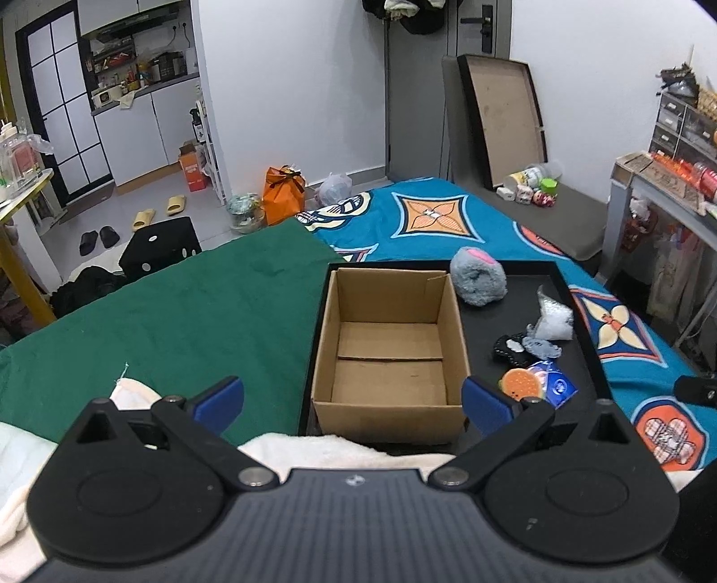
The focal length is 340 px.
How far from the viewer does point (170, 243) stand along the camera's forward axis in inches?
43.62

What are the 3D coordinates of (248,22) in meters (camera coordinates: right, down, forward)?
(-0.442, -1.176, 1.007)

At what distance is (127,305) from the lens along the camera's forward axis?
1.803 ft

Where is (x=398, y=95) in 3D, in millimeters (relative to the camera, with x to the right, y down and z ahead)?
(237, -1053, 1496)

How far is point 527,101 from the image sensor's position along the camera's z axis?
87.2 centimetres

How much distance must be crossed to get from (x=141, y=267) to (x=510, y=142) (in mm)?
1344

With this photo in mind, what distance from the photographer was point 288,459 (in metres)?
0.27

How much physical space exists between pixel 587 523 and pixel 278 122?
5.471ft

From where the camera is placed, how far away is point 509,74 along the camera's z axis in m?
0.81

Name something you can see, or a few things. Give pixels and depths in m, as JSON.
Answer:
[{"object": "burger plush", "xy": [520, 384], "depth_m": 0.361}, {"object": "empty cardboard box", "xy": [390, 341], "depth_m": 0.454}, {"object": "green blanket", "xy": [179, 323], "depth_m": 0.518}, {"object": "black tray", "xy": [523, 320], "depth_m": 0.472}, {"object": "white towel", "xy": [340, 450], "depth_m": 0.271}]

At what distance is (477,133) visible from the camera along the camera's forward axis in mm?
811

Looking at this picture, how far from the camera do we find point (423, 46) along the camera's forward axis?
117.4cm

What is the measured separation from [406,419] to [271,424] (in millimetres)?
182

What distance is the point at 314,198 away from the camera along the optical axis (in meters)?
1.59

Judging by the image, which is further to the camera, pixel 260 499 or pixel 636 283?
pixel 636 283

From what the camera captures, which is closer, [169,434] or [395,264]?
[169,434]

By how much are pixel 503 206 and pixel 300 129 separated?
1.11 meters

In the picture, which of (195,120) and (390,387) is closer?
(390,387)
